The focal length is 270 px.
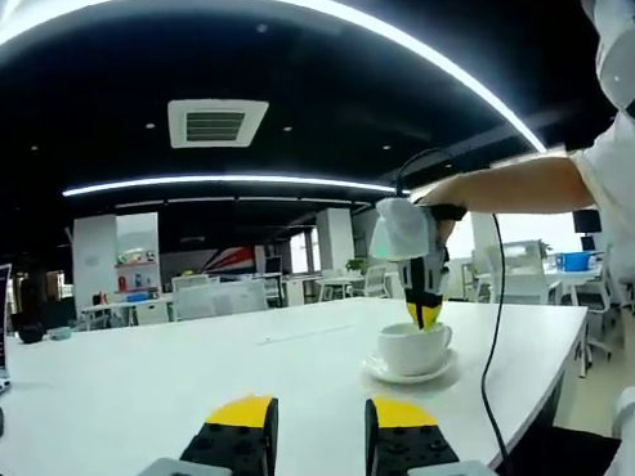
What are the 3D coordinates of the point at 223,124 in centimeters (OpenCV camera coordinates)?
(-93.5, -118.5, 249.0)

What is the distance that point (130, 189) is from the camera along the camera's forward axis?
12.885 feet

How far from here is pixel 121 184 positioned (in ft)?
11.002

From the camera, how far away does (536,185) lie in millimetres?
264

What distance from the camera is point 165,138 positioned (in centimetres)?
271.4

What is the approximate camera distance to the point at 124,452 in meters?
0.159

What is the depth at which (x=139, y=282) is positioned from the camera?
3421mm

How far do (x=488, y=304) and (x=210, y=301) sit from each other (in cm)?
122.6

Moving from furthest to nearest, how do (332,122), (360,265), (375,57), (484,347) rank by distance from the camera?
(360,265) → (332,122) → (375,57) → (484,347)

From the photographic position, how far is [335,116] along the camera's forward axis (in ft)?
9.791

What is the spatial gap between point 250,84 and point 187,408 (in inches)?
103.41

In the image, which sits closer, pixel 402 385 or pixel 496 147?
pixel 402 385

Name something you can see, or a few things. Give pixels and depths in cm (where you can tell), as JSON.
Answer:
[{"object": "white cup", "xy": [415, 346], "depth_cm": 31.7}, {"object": "white saucer", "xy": [402, 375], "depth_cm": 32.6}, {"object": "white table", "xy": [139, 394], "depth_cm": 31.2}, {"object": "black cable", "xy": [496, 329]}]

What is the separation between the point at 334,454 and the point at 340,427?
0.049 m

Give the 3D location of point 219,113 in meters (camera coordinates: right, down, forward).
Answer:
(-0.915, -1.219, 2.304)

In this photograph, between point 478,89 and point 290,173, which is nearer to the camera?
point 478,89

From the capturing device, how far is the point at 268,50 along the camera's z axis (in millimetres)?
1852

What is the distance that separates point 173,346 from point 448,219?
0.711m
